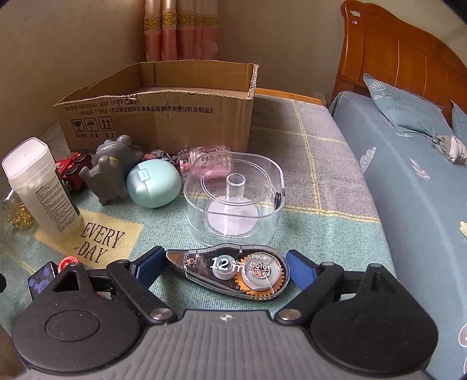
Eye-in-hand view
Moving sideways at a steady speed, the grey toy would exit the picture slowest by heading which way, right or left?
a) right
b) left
a) right

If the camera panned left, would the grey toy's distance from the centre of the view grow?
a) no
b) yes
a) no

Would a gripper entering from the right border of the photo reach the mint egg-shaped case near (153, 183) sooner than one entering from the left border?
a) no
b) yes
a) no

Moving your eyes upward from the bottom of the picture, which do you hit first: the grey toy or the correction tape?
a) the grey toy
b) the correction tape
b) the correction tape

